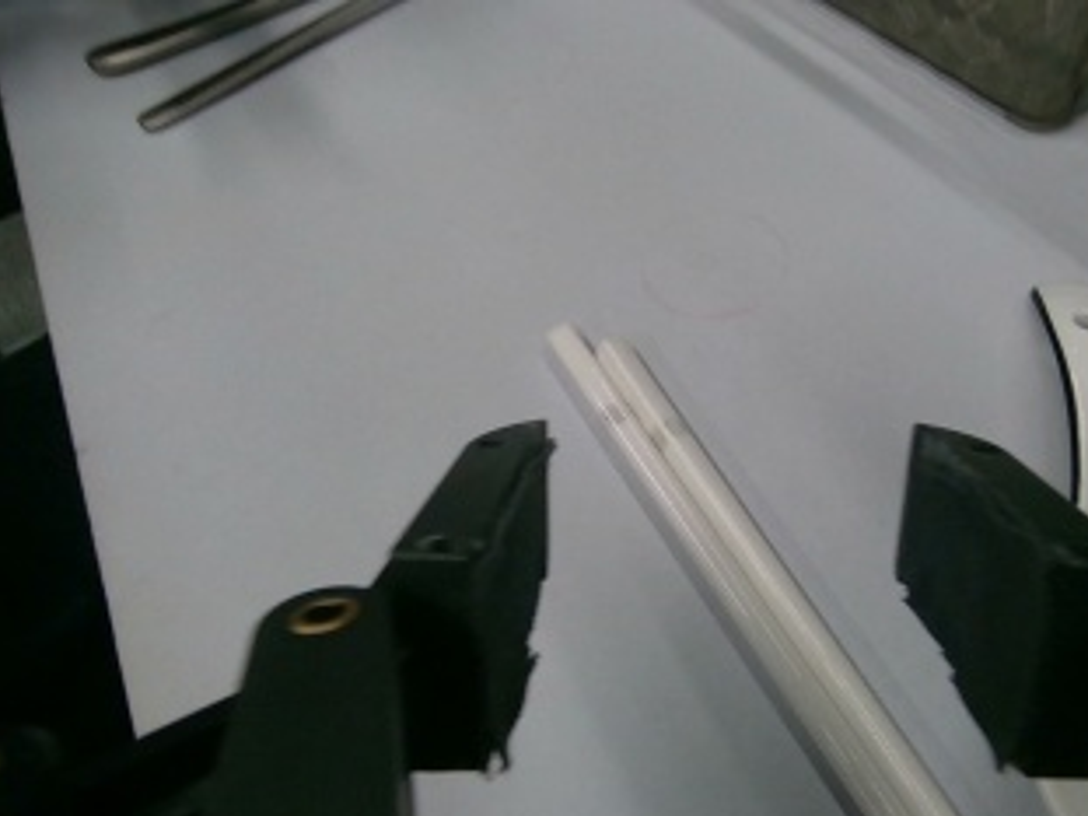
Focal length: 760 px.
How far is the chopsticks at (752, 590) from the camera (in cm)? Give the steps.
Real span ~ 1.6 cm
Edges: (721, 612), (785, 569)
Span in the image = sqrt((785 - 721)**2 + (612 - 569)**2) = 77 px
Distance = focal length * real span / span in the image = 760 * 1.6 / 77 = 15.8 cm
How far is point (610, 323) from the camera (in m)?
0.198
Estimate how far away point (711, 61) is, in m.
0.252
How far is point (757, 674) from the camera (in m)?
0.145
